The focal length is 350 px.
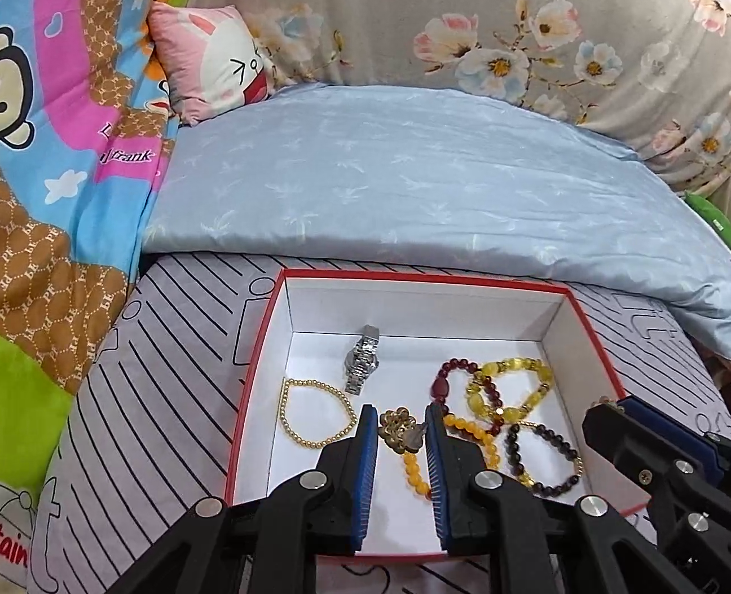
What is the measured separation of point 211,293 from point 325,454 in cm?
26.3

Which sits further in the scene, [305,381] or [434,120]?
[434,120]

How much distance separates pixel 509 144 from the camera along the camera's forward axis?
2.155 ft

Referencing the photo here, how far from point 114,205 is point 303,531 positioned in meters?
0.43

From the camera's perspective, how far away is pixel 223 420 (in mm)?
217

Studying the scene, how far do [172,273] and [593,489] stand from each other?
1.400 ft

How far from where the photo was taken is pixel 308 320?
27.3cm

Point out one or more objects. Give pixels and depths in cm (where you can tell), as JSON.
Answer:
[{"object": "floral pillow", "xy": [512, 30]}, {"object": "brass charm", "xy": [396, 428], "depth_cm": 11.9}, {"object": "cartoon monkey blanket", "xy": [32, 154]}, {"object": "pale blue quilt", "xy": [399, 183], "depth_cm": 42.9}, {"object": "silver watch", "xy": [362, 359], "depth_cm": 24.9}, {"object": "gold bead bracelet", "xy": [317, 413]}]

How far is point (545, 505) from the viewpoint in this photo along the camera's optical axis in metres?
0.06

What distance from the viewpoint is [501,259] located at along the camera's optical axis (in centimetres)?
33.6

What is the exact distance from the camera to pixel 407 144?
21.94 inches

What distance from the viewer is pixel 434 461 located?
0.287 ft

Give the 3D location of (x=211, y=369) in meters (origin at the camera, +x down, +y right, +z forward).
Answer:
(0.054, -0.121, 0.248)

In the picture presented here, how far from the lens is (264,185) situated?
1.322ft

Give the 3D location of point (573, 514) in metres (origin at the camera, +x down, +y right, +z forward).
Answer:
(0.050, 0.047, 0.057)

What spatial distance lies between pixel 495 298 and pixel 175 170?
1.575ft

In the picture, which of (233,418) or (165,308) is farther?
(165,308)

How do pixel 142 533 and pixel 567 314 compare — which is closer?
pixel 142 533
